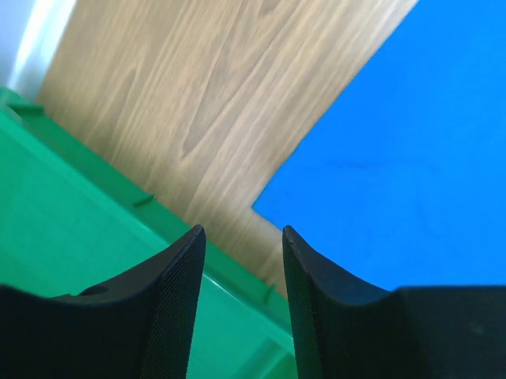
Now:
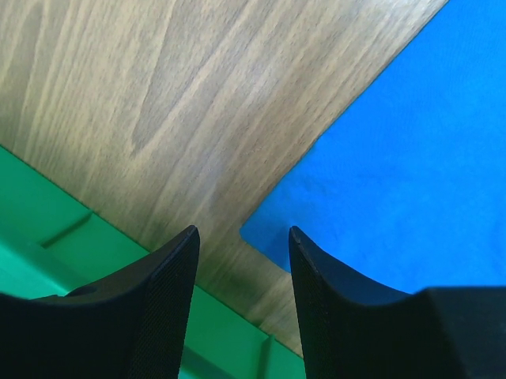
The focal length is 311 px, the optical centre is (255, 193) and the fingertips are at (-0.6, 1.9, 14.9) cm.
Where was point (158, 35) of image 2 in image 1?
[203, 84]
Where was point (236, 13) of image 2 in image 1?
[249, 71]
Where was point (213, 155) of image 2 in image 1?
[234, 156]
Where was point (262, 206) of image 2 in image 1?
[266, 189]
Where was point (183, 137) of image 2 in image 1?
[215, 145]
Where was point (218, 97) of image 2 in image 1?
[238, 120]
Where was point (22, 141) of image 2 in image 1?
[111, 151]
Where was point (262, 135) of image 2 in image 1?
[265, 142]
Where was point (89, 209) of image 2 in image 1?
[150, 195]
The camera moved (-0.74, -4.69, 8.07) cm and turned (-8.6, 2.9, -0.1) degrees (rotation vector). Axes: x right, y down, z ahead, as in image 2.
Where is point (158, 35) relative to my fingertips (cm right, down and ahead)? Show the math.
Same point in image 1: (203, 84)
Lens distortion: small
Corrected for the turn = (203, 84) rotated by (8.6, -2.9, 0.1) degrees = (183, 27)
Parallax in x = 183 - 158 = 25 px
Pixels from centre = 183 - 255 = -72 px
Depth = (focal length × move right - pixels from centre × move ahead) / parallax = (311 × (-0.74) - (-72) × 8.07) / 25 = (-230.14 - (-581.04)) / 25 = 350.9 / 25 = 14.0 cm
Right of the camera = (x - centre x) × depth / focal length = (158 - 255) × 14.0 / 311 = -4.4 cm
Down from the camera = (y - centre y) × depth / focal length = (35 - 193) × 14.0 / 311 = -7.1 cm
Offset = (right, down, depth) - fingertips = (-4.4, -7.1, 14.0) - (-0.6, 1.9, 14.9) = (-3.8, -9.0, -0.9) cm
Would the fingertips close on that exact spot? no
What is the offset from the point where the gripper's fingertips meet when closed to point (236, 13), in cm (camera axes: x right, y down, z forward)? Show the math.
Same point in image 1: (249, 71)
Lens distortion: small
Corrected for the turn = (249, 71) rotated by (8.6, -2.9, 0.1) degrees = (232, 13)
Parallax in x = 232 - 236 = -4 px, too small to triangulate
Estimated depth ≈ 13.3 cm
Right of the camera = (x - centre x) × depth / focal length = (236 - 255) × 13.3 / 311 = -0.8 cm
Down from the camera = (y - centre y) × depth / focal length = (13 - 193) × 13.3 / 311 = -7.7 cm
Offset = (right, down, depth) - fingertips = (-0.8, -7.7, 13.3) - (-0.6, 1.9, 14.9) = (-0.2, -9.6, -1.6) cm
Would the fingertips close on that exact spot? no
